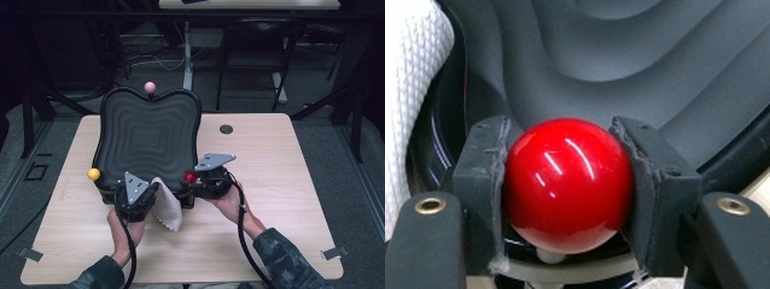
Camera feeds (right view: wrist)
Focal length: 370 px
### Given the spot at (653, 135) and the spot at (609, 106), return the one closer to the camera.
The spot at (653, 135).

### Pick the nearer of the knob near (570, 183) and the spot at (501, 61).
The knob near (570, 183).

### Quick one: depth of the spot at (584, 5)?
~16cm.

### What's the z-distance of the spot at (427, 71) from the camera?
~12cm.

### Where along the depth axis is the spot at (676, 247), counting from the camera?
~7cm.

